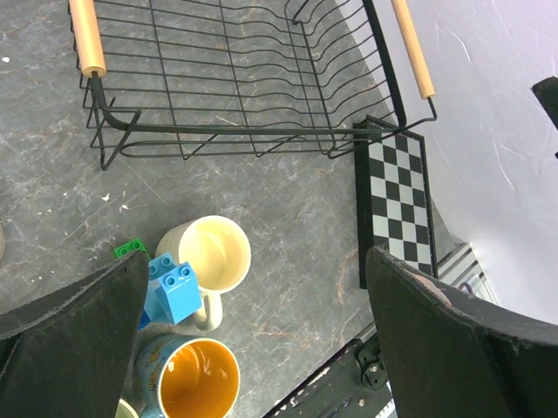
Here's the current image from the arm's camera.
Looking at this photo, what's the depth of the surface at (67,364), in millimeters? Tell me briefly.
The surface at (67,364) has a depth from the camera of 83 millimeters.

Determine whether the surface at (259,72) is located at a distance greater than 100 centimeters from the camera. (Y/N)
N

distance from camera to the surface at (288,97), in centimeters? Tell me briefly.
The camera sees the surface at (288,97) at a depth of 66.1 centimeters.

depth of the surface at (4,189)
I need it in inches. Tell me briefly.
The camera sees the surface at (4,189) at a depth of 15.9 inches.

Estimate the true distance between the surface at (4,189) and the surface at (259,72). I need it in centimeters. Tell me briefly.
The 3D distance between the surface at (4,189) and the surface at (259,72) comes to 41.8 centimeters.

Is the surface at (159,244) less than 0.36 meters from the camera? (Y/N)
N

